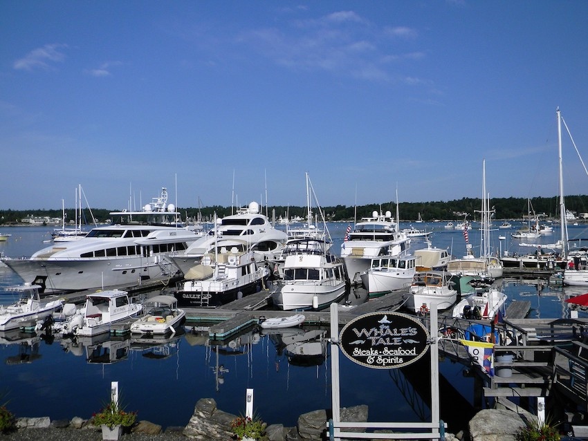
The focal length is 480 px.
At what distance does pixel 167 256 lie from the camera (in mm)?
39219

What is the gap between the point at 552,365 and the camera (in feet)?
36.6

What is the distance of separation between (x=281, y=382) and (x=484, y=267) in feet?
89.2

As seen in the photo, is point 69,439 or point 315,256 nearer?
point 69,439

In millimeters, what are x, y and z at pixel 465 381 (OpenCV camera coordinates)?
(5735, 5389, 16062)

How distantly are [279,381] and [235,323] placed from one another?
658 centimetres

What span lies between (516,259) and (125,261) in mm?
37221

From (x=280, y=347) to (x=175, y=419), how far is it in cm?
831

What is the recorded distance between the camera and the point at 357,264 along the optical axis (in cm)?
3625

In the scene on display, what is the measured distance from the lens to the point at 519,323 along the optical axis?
601 inches

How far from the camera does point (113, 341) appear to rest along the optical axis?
2166 cm

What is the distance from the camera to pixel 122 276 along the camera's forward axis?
3650 cm

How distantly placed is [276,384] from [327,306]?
11715 millimetres

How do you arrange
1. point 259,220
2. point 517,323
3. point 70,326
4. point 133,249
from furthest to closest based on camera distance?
1. point 259,220
2. point 133,249
3. point 70,326
4. point 517,323

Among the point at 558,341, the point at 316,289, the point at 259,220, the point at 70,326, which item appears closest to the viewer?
the point at 558,341

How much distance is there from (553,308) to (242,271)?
66.4ft

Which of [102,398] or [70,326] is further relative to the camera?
[70,326]

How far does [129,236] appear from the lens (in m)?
39.2

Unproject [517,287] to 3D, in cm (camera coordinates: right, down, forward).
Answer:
(1868, 557, 4019)

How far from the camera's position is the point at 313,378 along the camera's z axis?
16984 mm

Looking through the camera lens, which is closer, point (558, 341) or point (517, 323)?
point (558, 341)

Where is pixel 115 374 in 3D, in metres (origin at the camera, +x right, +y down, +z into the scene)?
(-6.47, 5.59, 17.48)

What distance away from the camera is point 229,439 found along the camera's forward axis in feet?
32.4
